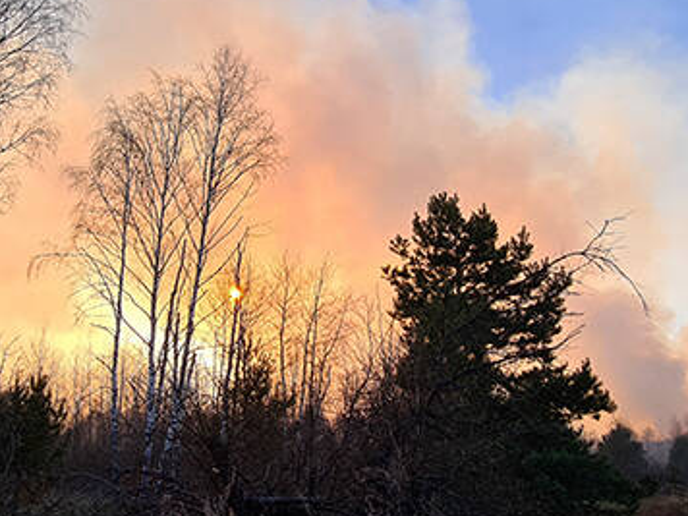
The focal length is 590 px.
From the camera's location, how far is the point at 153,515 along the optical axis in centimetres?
545

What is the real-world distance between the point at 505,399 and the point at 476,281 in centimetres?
413

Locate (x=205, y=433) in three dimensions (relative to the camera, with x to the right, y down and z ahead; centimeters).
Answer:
(-136, 172, 559)

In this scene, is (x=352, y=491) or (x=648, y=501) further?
(x=648, y=501)

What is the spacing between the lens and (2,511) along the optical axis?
5.18 m

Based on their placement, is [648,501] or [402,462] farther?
[648,501]

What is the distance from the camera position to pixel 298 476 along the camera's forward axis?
19.6 feet

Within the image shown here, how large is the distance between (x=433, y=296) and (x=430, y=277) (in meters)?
2.03

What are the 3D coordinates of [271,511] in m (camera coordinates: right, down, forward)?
(-0.72, 2.44, 5.58)

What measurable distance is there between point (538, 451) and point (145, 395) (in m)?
9.74

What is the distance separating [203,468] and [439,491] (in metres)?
2.34

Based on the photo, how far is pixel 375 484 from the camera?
18.9 ft

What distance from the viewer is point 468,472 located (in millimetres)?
6313

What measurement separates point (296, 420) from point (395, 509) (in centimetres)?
154

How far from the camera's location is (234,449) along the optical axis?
574 cm

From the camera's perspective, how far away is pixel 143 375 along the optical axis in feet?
50.7

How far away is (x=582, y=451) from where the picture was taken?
1521cm

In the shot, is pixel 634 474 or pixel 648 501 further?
pixel 634 474

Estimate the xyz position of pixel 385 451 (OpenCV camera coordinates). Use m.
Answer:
(0.40, 1.99, 6.04)

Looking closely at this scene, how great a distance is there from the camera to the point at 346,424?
248 inches

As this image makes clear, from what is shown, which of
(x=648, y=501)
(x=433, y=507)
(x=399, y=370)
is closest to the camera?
(x=433, y=507)

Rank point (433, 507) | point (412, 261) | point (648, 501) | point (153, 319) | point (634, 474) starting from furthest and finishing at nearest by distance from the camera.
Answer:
point (634, 474) > point (648, 501) > point (412, 261) > point (153, 319) > point (433, 507)

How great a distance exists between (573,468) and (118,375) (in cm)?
1155
